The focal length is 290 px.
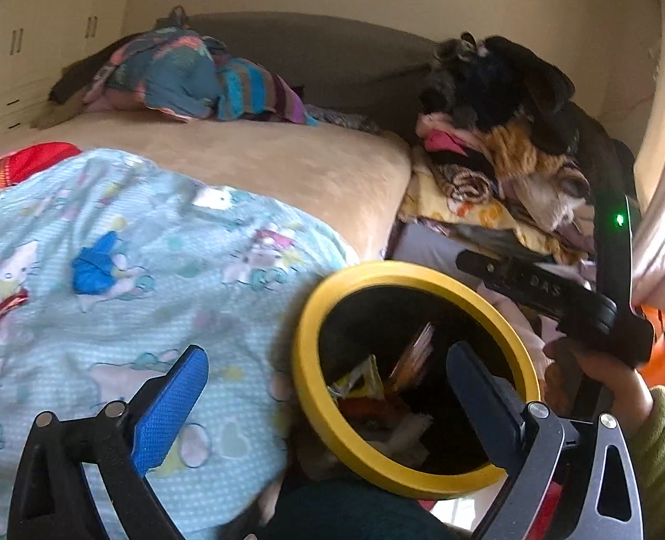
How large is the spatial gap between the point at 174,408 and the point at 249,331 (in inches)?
6.26

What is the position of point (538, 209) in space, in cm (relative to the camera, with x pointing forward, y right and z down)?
(77.6, 68.2, -19.9)

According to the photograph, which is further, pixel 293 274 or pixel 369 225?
pixel 369 225

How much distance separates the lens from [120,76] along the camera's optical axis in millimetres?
817

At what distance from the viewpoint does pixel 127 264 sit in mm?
268

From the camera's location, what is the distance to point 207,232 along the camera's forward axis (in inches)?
12.93

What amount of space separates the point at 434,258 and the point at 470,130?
46.6 centimetres

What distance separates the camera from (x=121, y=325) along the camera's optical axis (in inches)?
8.17

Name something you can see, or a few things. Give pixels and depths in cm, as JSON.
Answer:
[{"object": "light blue cartoon quilt", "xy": [100, 271], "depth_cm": 23.4}]

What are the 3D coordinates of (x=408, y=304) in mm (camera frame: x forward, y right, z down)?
(361, 96, 43)

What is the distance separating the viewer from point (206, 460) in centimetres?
15.8

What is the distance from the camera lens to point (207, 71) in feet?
2.692

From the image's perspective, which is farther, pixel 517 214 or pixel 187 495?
pixel 517 214

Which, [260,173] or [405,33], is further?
[405,33]

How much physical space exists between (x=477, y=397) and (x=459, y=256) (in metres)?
0.159

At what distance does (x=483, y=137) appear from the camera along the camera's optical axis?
32.23 inches

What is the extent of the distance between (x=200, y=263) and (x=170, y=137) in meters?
0.668

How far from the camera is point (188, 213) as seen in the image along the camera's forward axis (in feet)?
1.151
